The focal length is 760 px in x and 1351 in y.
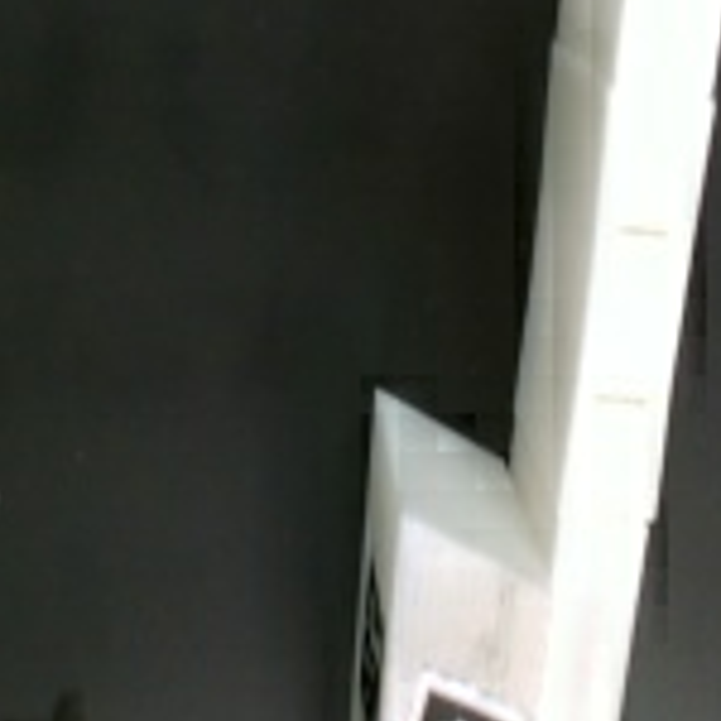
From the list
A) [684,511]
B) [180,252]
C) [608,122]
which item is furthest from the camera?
[684,511]

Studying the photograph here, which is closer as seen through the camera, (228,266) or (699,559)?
(228,266)

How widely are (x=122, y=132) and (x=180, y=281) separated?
0.071 ft

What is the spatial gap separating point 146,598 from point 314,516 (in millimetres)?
42

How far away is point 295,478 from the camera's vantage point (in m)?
0.184

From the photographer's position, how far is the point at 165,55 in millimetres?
160

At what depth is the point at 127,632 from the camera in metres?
0.187

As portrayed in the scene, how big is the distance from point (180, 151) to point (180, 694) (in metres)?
0.079

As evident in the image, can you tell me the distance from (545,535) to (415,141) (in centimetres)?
5.7

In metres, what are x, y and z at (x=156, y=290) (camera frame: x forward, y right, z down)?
(0.170, -0.046, -0.009)

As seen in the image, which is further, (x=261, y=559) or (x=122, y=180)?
(x=261, y=559)

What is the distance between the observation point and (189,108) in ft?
0.534

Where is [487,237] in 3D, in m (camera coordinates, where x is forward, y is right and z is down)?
(0.177, 0.030, -0.016)

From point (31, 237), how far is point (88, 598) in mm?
51

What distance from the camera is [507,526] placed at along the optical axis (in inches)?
6.61

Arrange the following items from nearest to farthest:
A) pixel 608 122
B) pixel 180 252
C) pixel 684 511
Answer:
1. pixel 608 122
2. pixel 180 252
3. pixel 684 511

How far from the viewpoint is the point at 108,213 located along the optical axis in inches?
6.51

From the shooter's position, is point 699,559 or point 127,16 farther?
point 699,559

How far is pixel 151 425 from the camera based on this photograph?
17.7 centimetres

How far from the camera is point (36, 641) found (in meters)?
0.185

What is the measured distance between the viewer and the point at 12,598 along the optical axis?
182 millimetres

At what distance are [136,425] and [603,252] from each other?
10.5cm

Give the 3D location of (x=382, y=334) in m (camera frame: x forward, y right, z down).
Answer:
(0.179, 0.005, -0.004)
